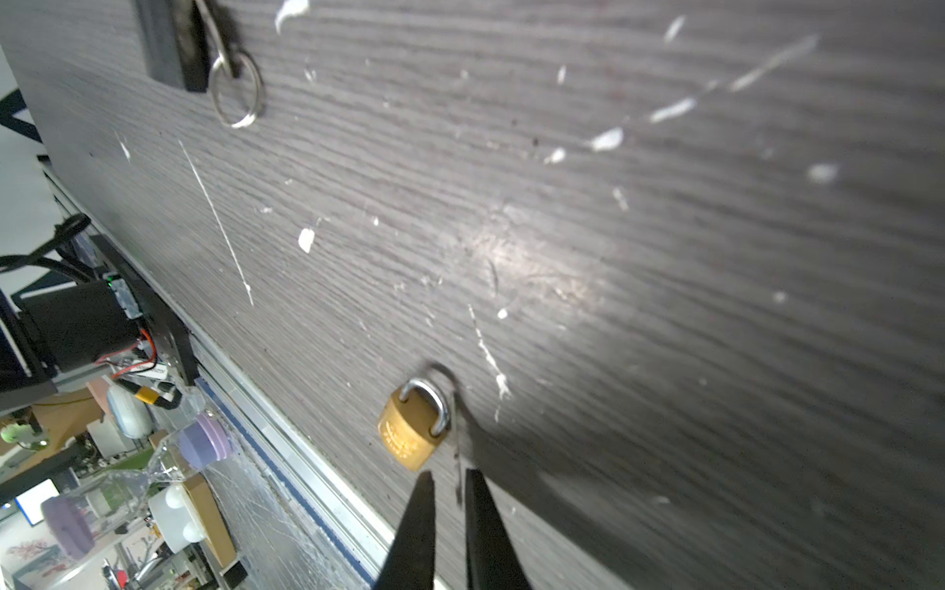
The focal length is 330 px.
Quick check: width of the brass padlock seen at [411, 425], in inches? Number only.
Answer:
0.8
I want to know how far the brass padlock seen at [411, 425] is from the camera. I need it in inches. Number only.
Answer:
3.9
